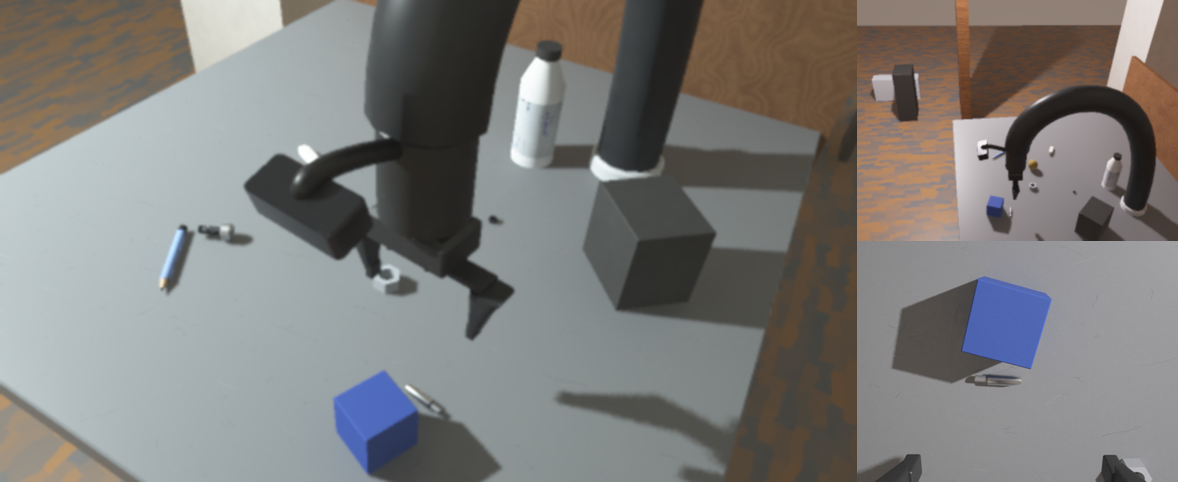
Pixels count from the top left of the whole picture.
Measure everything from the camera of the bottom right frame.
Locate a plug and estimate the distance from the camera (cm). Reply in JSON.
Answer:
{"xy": [999, 379], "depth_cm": 25.7}

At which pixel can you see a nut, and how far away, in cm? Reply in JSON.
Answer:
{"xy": [1137, 467], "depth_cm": 27.5}

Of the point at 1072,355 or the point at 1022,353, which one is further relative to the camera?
the point at 1072,355

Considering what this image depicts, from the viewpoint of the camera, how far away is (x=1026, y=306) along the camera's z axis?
20.1 cm

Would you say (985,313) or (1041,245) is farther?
(1041,245)

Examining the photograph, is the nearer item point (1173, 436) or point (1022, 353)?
point (1022, 353)

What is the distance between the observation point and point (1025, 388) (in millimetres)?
269

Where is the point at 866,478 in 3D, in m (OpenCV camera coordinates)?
(-0.139, 0.107, 0.293)

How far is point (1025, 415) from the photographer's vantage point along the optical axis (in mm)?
276

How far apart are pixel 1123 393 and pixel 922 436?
0.586 feet

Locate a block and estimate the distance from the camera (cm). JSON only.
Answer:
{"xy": [1005, 322], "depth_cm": 20.4}

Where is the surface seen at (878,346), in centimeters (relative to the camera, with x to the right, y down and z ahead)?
(-11.2, -1.2, 25.8)

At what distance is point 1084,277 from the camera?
24.3cm

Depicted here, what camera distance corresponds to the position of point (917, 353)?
0.851 ft

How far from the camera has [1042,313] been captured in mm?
203

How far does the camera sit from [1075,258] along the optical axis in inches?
9.41

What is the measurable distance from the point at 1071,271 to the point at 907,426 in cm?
18.8

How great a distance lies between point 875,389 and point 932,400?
0.161 feet

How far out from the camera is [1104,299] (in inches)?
9.76

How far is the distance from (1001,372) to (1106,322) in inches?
3.68
